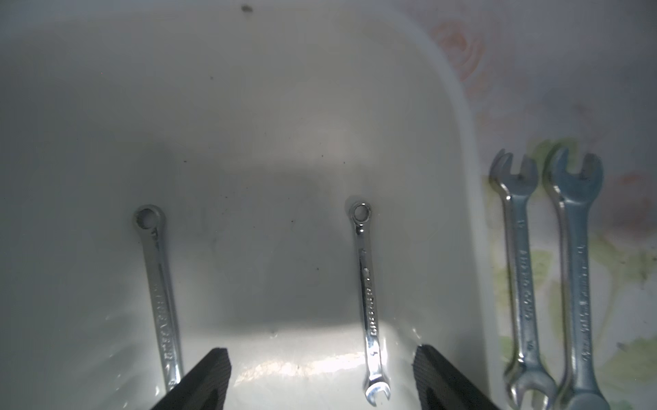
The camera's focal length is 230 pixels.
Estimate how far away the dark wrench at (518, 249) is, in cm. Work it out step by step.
Actual size ≈ 13.8 cm
Endpoints: (510, 153), (531, 389)
Size in the image = √((531 - 510)² + (389 - 153)²) = 237 px
Distance from the camera = focal length × actual size / size in the image = 230 × 13.8 / 237 = 13.4 cm
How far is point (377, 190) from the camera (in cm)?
13.3
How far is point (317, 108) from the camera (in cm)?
12.9
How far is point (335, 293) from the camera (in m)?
0.132
